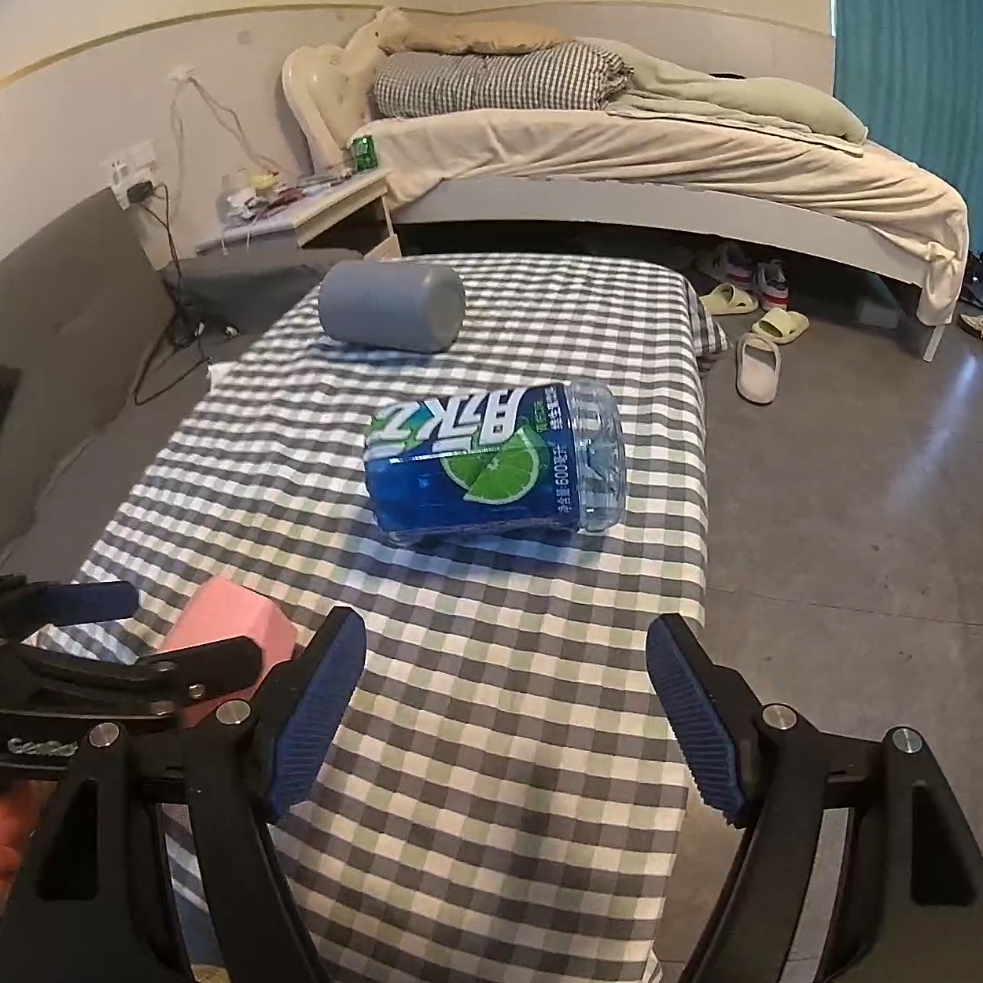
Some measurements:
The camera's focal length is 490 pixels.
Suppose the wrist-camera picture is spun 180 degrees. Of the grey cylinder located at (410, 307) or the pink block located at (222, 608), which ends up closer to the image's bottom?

the grey cylinder

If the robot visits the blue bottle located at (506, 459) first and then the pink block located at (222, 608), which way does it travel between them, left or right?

left

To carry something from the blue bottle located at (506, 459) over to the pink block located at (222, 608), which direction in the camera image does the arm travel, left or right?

left

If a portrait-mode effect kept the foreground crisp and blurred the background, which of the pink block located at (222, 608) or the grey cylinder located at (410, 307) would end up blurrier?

the grey cylinder

